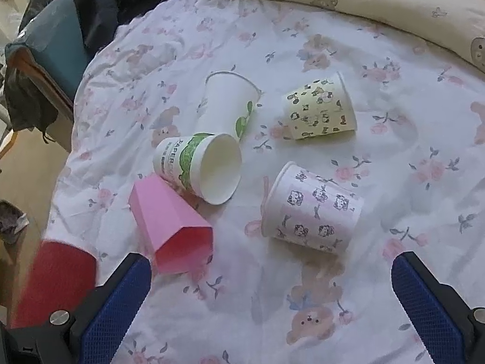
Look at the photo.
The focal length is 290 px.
- the kitty-print cup at (305, 211) span across: 7 cm
- straight-line distance the kitty-print cup at (305, 211) to the pink cup at (184, 242): 13 cm
